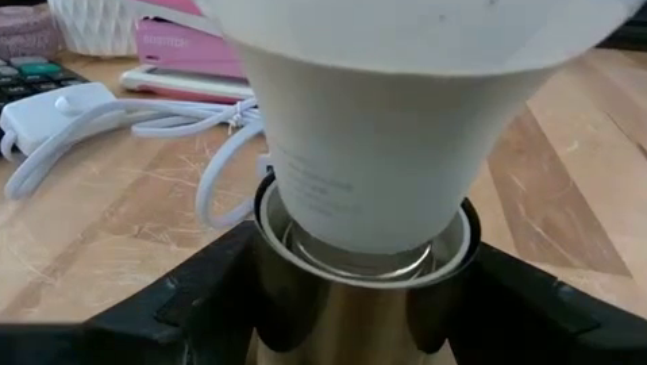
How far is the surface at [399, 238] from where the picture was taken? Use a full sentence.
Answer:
Seen from the camera, the surface at [399, 238] lies at a depth of 7.2 centimeters.
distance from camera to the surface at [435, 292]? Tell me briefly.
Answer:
The depth at the surface at [435, 292] is 7.6 centimeters.
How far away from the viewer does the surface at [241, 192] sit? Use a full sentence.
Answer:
The surface at [241, 192] has a depth from the camera of 20.8 centimeters.
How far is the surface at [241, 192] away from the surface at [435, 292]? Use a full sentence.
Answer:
Between the surface at [241, 192] and the surface at [435, 292], the distance is 14.5 centimeters.
